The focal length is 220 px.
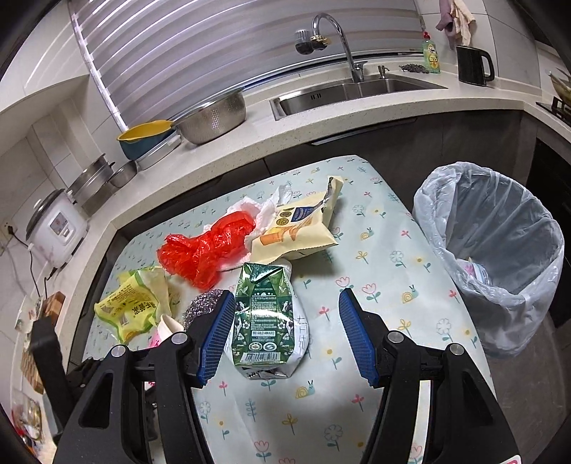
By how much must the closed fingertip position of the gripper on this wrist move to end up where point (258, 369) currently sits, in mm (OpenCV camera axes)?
(-25, 73, 34)

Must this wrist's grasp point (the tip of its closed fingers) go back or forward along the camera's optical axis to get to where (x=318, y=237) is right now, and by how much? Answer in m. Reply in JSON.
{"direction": "forward", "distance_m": 0.082}

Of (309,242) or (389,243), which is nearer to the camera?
(309,242)

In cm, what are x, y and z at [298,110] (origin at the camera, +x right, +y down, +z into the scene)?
(5.0, -54.7, 81.7)

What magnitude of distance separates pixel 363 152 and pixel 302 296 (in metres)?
0.413

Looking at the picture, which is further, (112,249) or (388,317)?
(112,249)

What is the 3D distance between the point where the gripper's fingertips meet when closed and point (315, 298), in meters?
0.109

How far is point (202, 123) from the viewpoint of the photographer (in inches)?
22.07

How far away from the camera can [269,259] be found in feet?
0.761

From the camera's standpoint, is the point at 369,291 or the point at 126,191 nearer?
the point at 369,291

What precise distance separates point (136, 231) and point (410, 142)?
2.672ft

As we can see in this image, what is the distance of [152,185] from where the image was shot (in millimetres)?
545

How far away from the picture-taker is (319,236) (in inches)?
8.30

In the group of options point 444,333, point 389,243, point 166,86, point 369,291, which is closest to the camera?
point 444,333

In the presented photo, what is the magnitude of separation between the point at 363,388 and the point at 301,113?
1.867ft

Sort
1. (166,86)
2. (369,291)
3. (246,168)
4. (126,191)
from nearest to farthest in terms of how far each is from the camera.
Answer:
(369,291) → (246,168) → (126,191) → (166,86)

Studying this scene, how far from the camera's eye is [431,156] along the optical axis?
50.9 centimetres

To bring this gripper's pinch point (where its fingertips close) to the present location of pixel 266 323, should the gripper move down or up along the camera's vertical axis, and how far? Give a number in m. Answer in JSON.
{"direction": "down", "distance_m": 0.044}

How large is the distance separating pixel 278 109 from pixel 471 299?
71.8 cm

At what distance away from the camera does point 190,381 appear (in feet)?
0.201

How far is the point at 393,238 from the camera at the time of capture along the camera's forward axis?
0.245m

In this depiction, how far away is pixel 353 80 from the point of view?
724 mm

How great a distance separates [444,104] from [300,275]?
0.568m

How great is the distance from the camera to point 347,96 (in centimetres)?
78.2

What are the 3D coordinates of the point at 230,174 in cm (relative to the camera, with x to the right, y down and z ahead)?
(-13.3, -15.5, 49.4)

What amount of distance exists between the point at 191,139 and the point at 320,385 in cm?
72.3

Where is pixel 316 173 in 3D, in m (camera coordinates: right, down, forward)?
(0.056, -0.125, 0.401)
